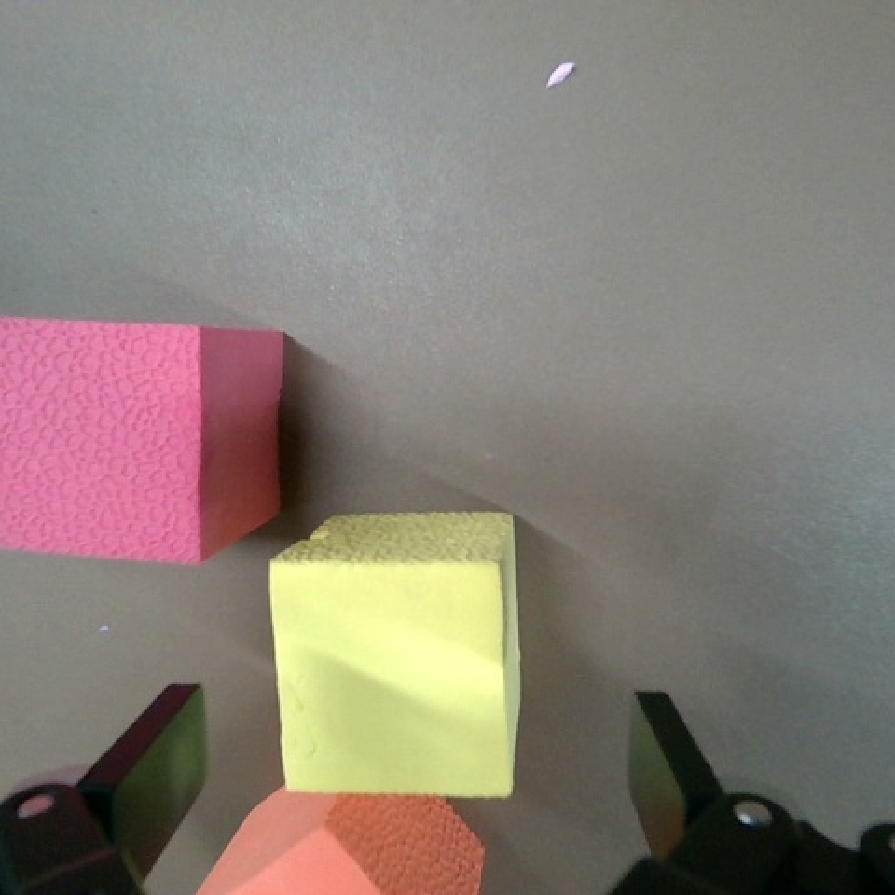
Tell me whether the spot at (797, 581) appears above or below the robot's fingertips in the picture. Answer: above
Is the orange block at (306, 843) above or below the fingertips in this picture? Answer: below
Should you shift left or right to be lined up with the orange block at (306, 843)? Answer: left
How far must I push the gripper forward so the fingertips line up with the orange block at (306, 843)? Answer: 1.0 inches
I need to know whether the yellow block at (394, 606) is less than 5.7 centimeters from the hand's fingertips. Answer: yes
